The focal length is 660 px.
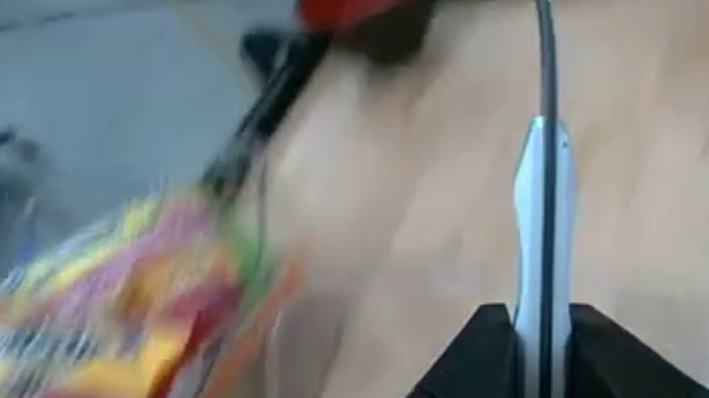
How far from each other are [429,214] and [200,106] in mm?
2312

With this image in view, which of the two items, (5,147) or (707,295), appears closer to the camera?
(707,295)

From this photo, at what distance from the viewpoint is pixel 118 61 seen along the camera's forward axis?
127.65 inches

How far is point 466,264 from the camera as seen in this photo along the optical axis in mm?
368

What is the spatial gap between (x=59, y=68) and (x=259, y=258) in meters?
3.535

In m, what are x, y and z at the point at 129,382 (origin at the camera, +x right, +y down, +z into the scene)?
(-0.081, 0.067, 0.255)

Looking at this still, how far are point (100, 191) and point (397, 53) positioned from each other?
2200 millimetres

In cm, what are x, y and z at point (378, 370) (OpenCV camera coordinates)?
(1.4, 9.1, 34.8)

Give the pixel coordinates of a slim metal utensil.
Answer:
[549,86]

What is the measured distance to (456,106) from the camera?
0.468m

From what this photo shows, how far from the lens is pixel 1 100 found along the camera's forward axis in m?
3.562

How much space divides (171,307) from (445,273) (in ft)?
0.496

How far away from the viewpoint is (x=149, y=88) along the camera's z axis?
291.6 centimetres

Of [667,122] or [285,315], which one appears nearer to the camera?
[667,122]

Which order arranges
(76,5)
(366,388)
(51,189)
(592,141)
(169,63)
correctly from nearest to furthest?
(366,388) < (592,141) < (51,189) < (169,63) < (76,5)

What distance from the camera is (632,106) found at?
1.269ft

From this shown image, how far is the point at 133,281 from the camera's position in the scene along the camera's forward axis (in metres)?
0.320

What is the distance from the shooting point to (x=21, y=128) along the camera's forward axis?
10.538ft
